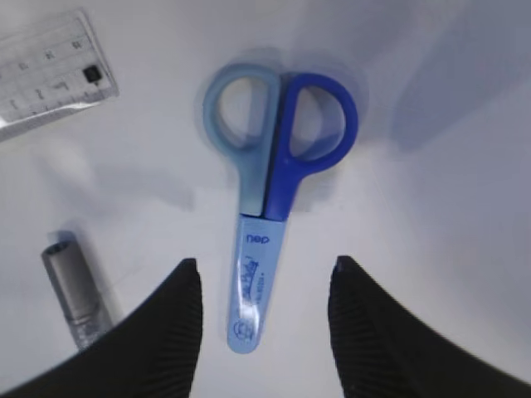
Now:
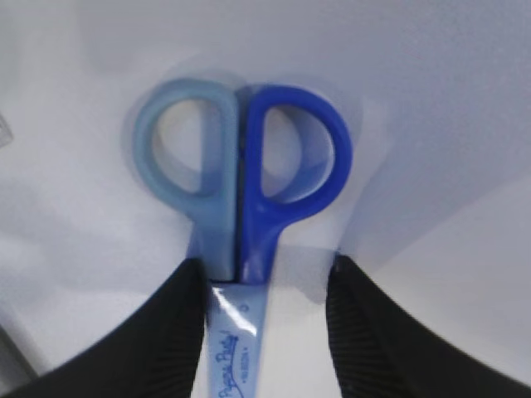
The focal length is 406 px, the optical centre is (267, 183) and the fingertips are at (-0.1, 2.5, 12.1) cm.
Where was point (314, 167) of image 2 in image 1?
[330, 136]
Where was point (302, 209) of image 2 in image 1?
[317, 165]
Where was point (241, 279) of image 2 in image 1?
[266, 216]
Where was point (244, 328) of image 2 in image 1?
[263, 256]
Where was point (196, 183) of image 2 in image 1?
[242, 141]
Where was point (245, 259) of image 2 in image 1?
[271, 200]
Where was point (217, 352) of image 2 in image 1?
[241, 274]
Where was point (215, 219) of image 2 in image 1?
[253, 168]
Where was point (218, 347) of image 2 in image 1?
[242, 269]
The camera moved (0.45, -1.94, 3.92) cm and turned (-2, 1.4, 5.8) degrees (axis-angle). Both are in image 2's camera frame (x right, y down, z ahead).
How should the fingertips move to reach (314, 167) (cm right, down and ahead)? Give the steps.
Same point in image 1: (330, 136)
Lens distortion: small
Corrected for the turn = (330, 136) rotated by (2, -1.4, -5.8) degrees = (314, 116)
Shift in y = 116 - 167 = -51 px
Pixels from centre = 116 - 183 = -67 px
Depth = (focal length * move down - pixels from centre * move ahead) / shift = (406 * (-1.94) - (-67) * 3.92) / (-51) = (-787.64 - (-262.64)) / (-51) = -525 / (-51) = 10.3 cm
Right of the camera = (x - centre x) * depth / focal length = (314 - 267) * 10.3 / 406 = 1.2 cm
Down from the camera = (y - centre y) * depth / focal length = (167 - 183) * 10.3 / 406 = -0.4 cm
From the fingertips = (right, down, depth) - fingertips = (1.2, -0.4, 10.3) - (-0.1, 2.5, 12.1) = (1.3, -2.9, -1.8) cm
Would closing now pinch that exact spot? no
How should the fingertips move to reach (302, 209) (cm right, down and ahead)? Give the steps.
Same point in image 1: (317, 165)
Lens distortion: small
Corrected for the turn = (317, 165) rotated by (2, -1.4, -5.8) degrees = (304, 146)
Shift in y = 146 - 209 = -63 px
Pixels from centre = 146 - 183 = -37 px
Depth = (focal length * move down - pixels from centre * move ahead) / shift = (406 * (-1.94) - (-37) * 3.92) / (-63) = (-787.64 - (-145.04)) / (-63) = -642.6 / (-63) = 10.2 cm
Right of the camera = (x - centre x) * depth / focal length = (302 - 267) * 10.2 / 406 = 0.9 cm
Down from the camera = (y - centre y) * depth / focal length = (209 - 183) * 10.2 / 406 = 0.7 cm
From the fingertips = (right, down, depth) - fingertips = (0.9, 0.7, 10.2) - (-0.1, 2.5, 12.1) = (1.0, -1.8, -1.9) cm
Would closing now pinch that exact spot? no
